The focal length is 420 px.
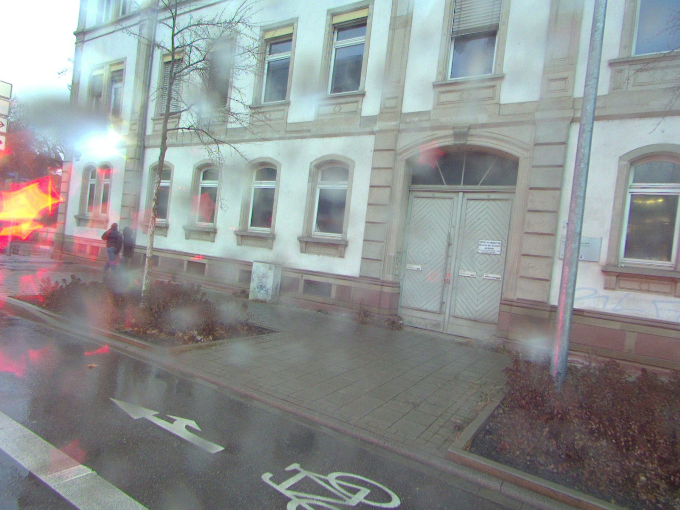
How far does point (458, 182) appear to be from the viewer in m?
9.63

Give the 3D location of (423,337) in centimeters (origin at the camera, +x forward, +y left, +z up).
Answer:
(878, -177, -167)

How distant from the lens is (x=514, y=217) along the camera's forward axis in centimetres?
883

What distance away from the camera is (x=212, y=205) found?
1299 cm

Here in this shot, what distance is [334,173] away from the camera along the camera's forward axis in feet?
36.5

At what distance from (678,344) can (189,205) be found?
512 inches

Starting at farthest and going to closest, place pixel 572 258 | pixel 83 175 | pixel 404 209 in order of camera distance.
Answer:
pixel 83 175 > pixel 404 209 > pixel 572 258

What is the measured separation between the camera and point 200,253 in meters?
13.4

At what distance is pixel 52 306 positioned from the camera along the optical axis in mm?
7519

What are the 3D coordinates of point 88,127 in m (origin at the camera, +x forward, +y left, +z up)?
(17.15, 10.15, 4.95)

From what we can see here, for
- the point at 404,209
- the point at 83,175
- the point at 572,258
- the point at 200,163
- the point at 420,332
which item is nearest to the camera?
the point at 572,258

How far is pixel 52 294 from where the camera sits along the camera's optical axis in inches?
326

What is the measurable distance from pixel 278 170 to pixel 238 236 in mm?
2224

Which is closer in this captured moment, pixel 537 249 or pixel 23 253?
pixel 537 249

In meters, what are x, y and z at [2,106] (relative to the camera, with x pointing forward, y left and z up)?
(14.13, 11.19, 4.74)

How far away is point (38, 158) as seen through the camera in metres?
14.8

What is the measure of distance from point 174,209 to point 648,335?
13.4m

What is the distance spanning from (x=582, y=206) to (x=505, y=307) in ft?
7.59

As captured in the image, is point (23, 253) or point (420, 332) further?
point (23, 253)

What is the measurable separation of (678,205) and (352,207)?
254 inches

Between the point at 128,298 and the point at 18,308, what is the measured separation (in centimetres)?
225

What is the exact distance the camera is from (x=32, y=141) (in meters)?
14.6

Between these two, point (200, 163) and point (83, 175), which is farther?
point (83, 175)
